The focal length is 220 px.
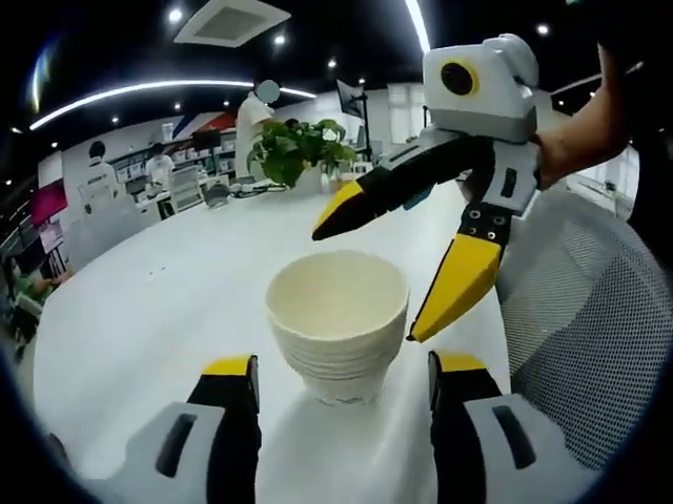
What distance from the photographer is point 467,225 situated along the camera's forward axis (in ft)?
0.303

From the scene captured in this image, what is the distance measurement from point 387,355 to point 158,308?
0.362 metres

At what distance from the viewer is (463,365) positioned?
8.2 centimetres

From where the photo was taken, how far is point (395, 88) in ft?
14.215

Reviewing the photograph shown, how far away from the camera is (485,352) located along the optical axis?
175 millimetres

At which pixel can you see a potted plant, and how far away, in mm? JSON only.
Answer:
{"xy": [300, 152], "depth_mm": 679}

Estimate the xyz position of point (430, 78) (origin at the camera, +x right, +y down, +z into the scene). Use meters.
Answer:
(0.060, -0.117, 0.107)

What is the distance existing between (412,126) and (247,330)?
570.5 cm

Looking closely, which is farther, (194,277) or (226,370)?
(194,277)

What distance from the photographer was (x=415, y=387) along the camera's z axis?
15.9cm

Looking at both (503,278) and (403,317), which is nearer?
(403,317)

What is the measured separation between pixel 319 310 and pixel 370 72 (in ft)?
18.844

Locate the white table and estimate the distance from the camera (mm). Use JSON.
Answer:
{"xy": [158, 315], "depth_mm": 246}

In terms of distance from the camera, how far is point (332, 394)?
0.117 m

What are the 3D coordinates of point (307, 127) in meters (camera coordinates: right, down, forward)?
(-0.120, -0.436, 0.689)

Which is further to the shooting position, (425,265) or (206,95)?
(206,95)

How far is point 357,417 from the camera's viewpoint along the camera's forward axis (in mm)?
140

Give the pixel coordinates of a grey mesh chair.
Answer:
(589, 315)

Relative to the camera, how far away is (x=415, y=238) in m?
0.419

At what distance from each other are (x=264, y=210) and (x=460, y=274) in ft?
2.268
